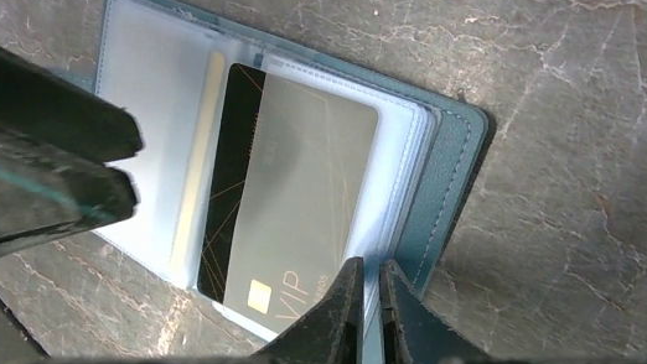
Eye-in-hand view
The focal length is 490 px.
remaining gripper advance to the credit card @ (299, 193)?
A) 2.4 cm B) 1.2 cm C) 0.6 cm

A) 2.4 cm

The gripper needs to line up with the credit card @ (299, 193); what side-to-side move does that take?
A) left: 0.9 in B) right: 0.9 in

A) left: 0.9 in

